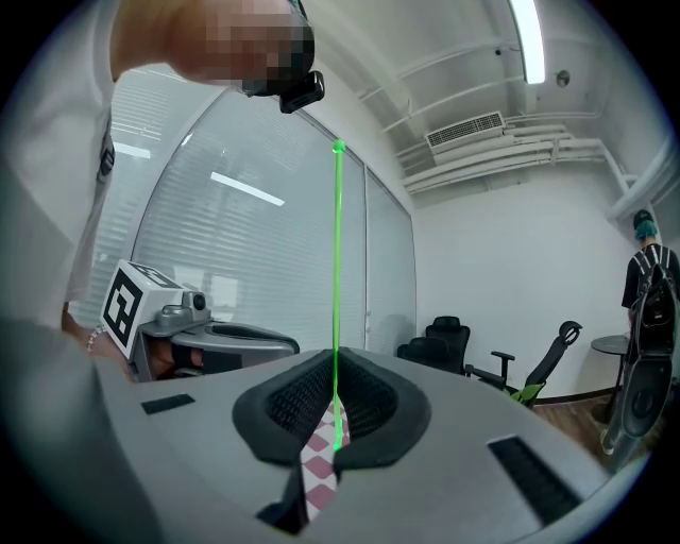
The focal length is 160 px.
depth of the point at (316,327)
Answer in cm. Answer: 70 centimeters
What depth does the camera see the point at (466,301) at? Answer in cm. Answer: 153 centimeters
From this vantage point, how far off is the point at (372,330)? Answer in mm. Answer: 1001 millimeters
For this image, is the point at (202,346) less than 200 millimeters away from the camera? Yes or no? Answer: yes
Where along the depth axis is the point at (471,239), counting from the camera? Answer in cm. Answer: 160 centimeters
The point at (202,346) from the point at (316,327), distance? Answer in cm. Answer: 64 centimeters
